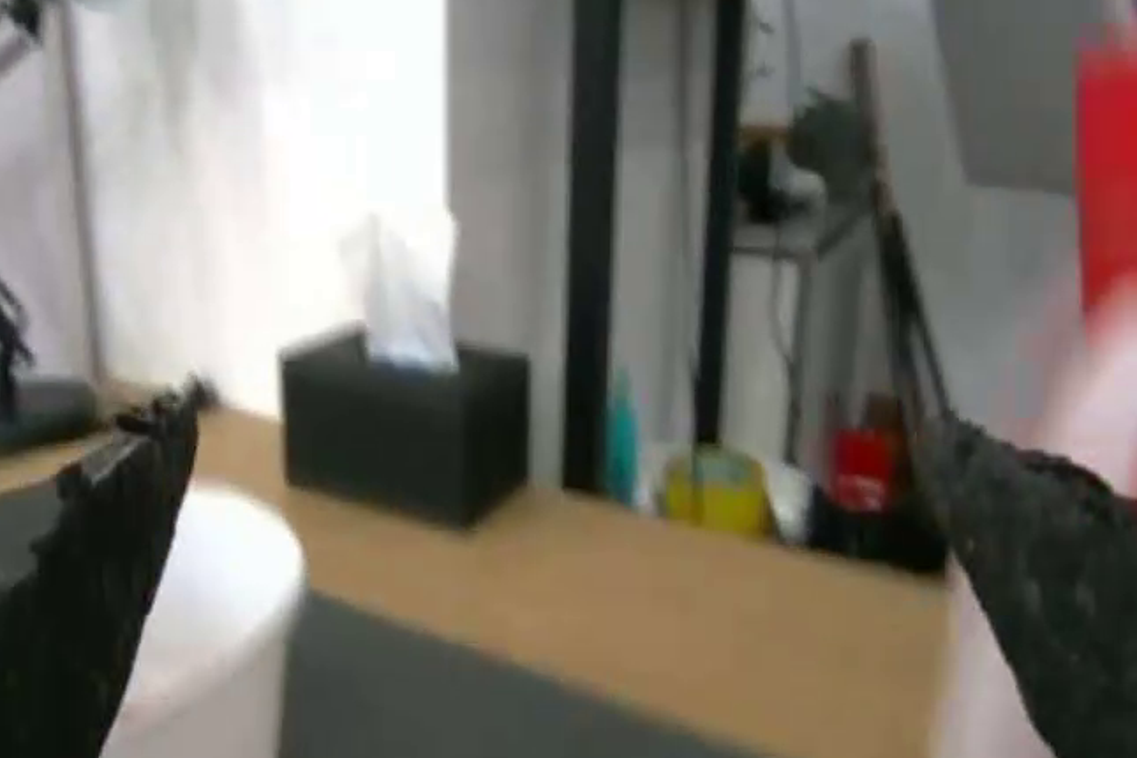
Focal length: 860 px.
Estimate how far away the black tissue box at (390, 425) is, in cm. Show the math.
True size ~ 23.1 cm
Endpoints: (282, 410), (528, 446)
Apparent size = sqrt((528 - 282)**2 + (446 - 410)**2) = 249 px
Depth = focal length * true size / apparent size = 860 * 23.1 / 249 = 79.8 cm
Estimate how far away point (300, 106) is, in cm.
88.9
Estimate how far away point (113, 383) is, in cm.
109.6
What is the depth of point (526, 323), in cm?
98.1
